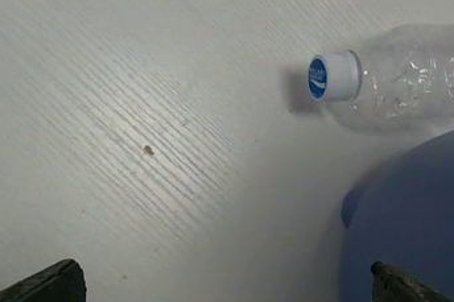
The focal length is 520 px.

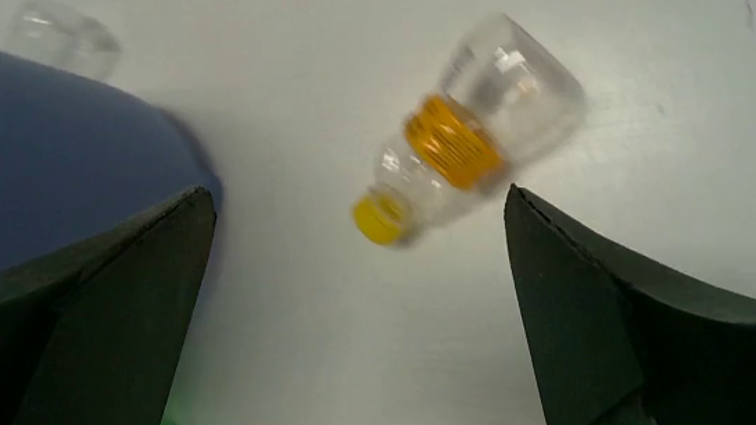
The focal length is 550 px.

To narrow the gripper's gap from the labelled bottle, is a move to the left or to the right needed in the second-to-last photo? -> right
